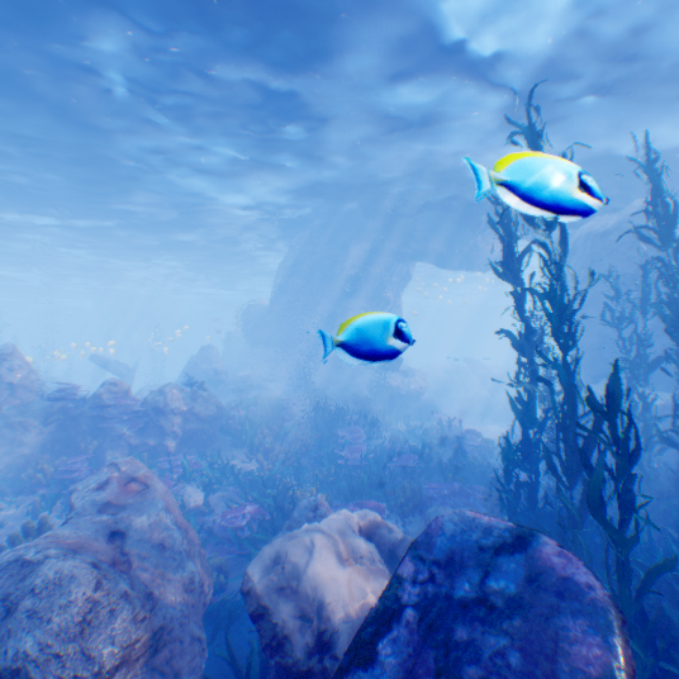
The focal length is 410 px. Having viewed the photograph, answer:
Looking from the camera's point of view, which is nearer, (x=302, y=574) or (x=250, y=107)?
(x=302, y=574)

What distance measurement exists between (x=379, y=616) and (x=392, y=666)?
0.40 metres

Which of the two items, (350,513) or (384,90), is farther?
(384,90)

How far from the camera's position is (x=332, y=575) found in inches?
196

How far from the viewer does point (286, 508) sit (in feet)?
35.2

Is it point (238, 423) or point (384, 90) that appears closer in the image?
point (384, 90)

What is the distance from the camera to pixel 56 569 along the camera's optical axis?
16.0 ft

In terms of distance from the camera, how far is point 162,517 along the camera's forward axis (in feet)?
23.3

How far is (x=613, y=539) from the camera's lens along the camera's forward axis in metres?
4.51

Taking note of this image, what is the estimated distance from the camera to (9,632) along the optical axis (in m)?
4.38

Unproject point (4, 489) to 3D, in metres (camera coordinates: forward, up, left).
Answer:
(11.33, -3.88, 8.75)

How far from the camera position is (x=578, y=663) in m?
2.78

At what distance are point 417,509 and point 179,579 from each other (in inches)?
297

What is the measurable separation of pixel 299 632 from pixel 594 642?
9.56 feet

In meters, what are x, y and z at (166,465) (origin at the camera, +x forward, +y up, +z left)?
(12.31, -3.61, 5.00)

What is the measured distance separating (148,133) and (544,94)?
563 inches

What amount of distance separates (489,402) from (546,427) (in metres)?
19.8

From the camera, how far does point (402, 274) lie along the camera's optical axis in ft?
87.9

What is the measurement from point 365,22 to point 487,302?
61.7 meters

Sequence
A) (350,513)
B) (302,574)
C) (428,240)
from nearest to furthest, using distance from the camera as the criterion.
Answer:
(302,574), (350,513), (428,240)

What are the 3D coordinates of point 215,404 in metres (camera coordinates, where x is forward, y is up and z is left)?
(15.03, -2.29, 4.41)

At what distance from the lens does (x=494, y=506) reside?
453 inches

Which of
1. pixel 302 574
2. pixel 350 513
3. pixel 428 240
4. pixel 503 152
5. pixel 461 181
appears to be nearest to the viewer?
pixel 302 574
